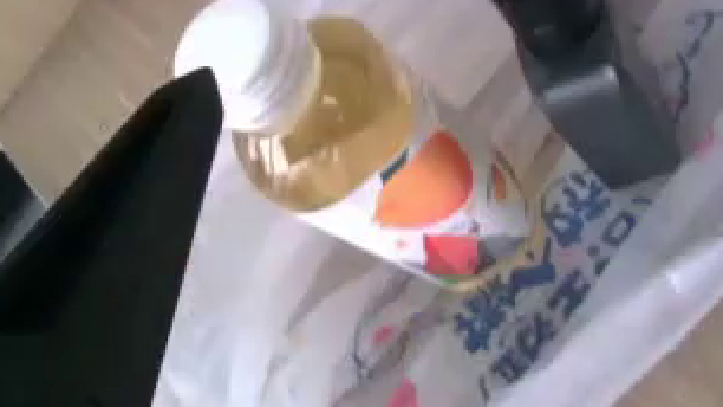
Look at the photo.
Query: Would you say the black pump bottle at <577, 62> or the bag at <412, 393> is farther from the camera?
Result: The bag.
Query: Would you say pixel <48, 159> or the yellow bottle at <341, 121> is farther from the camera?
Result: Pixel <48, 159>.
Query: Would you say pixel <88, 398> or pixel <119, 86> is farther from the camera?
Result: Pixel <119, 86>.
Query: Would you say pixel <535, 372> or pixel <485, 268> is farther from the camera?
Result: Pixel <485, 268>.
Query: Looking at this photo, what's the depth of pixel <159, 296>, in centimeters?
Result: 10.1 centimetres.
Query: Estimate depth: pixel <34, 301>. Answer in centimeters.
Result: 8.3 centimetres.
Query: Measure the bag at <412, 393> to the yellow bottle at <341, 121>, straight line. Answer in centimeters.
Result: 15.5 centimetres.
